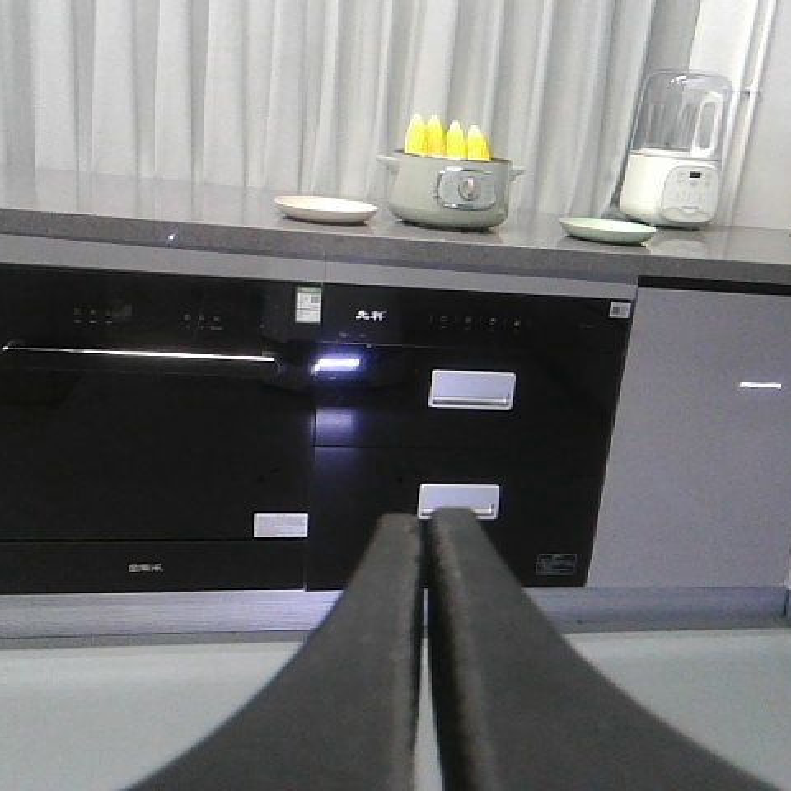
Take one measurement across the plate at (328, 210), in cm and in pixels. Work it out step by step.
Real size ≈ 18.3 cm
Endpoints: (275, 205), (375, 215)
Apparent size = √((375 - 275)² + (215 - 205)²) = 100 px
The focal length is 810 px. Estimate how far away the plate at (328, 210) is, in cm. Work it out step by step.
Depth = focal length × real size / apparent size = 810 × 18.3 / 100 = 148.2 cm
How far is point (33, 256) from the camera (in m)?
1.32
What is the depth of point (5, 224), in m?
1.30
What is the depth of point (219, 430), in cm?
147.1
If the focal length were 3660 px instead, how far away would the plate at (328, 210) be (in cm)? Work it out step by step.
Depth = focal length × real size / apparent size = 3660 × 18.3 / 100 = 669.8 cm
